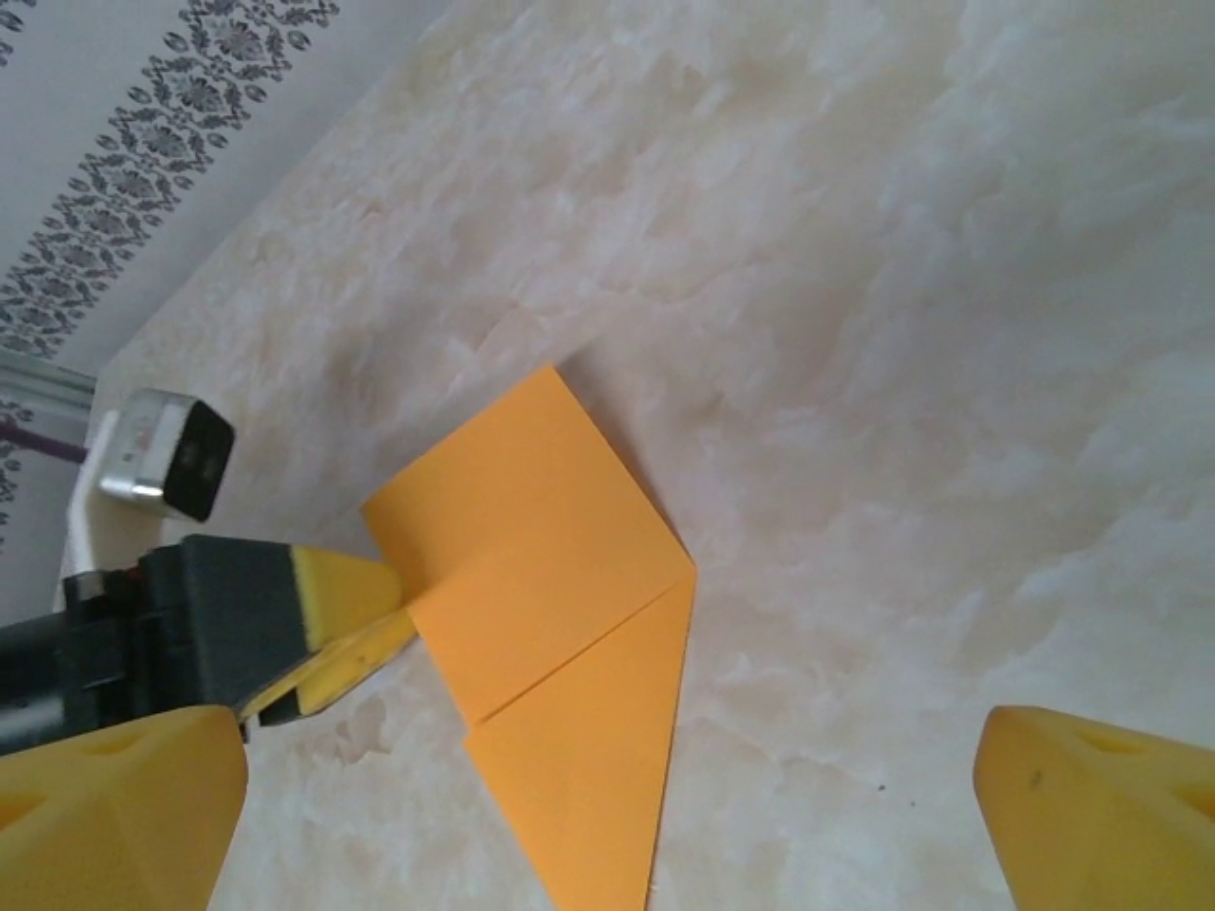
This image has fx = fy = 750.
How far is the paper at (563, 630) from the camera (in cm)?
26.5
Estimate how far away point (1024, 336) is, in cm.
19.7
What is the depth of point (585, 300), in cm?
31.5
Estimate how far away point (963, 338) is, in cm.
20.7
